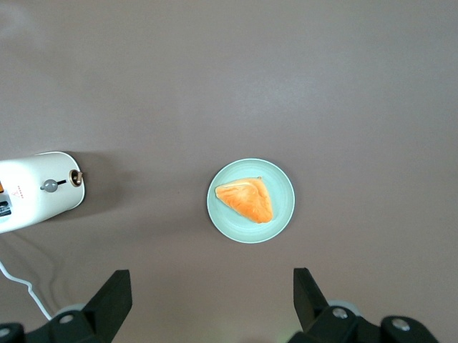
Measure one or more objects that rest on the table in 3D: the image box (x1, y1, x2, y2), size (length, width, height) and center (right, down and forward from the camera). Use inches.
light green plate: [207, 159, 295, 244]; [7.8, 7.7, 0.7]; [2.0, 2.7, 25.3] in

